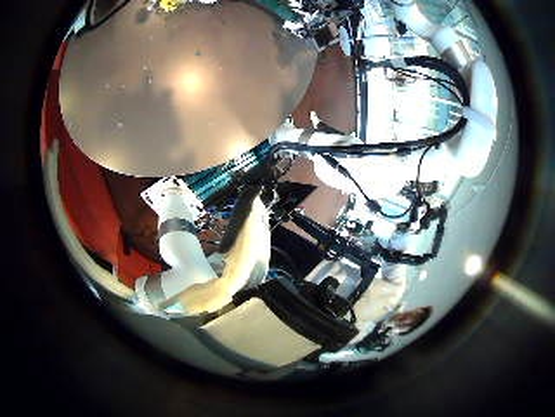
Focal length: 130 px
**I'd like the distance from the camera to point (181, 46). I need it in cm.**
Approx. 19.4 cm.

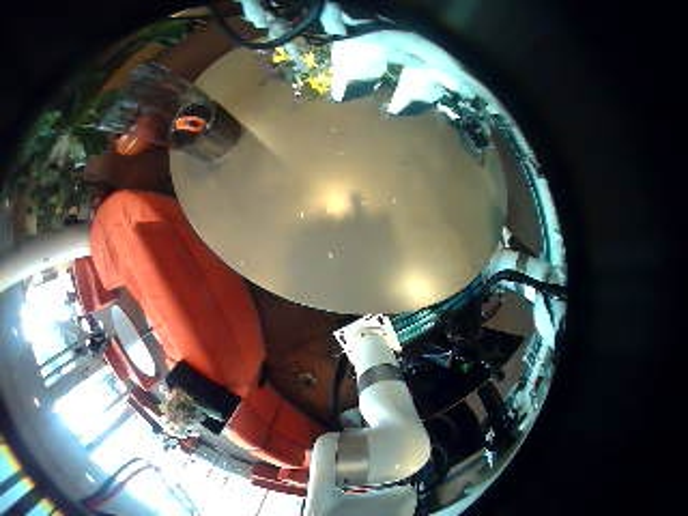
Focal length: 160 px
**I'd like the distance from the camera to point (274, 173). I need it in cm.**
Approx. 25.9 cm.

